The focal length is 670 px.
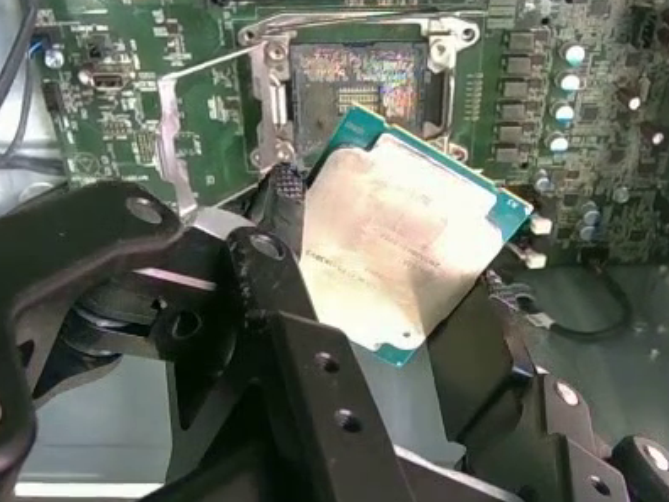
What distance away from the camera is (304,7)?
286 millimetres

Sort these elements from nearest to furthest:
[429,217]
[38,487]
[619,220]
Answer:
[429,217], [38,487], [619,220]

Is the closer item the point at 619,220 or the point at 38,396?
the point at 38,396

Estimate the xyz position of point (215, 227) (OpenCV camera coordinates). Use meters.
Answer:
(-0.021, -0.004, 0.122)

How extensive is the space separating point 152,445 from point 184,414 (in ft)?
0.51

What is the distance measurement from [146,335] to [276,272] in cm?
2.2

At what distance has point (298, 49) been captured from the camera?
292 millimetres

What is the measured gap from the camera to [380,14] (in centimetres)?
28.6

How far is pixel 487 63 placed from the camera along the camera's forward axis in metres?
0.30

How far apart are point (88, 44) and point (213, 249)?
21.7cm

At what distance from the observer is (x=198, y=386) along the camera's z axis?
10.6 centimetres

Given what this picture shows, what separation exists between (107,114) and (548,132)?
20.4 centimetres

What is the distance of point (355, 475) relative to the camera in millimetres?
69

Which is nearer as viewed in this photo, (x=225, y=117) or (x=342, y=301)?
(x=342, y=301)

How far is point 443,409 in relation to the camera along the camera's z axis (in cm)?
13.6

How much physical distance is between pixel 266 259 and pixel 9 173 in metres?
0.29

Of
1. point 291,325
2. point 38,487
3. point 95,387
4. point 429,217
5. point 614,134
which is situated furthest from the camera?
point 614,134

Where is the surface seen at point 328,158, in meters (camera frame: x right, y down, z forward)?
(-0.001, -0.018, 0.134)

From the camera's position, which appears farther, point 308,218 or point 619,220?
point 619,220

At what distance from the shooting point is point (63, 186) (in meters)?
0.35

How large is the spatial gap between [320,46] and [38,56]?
4.92 inches

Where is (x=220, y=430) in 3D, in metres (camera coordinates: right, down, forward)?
(-0.016, 0.025, 0.093)

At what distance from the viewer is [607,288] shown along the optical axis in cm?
33.1
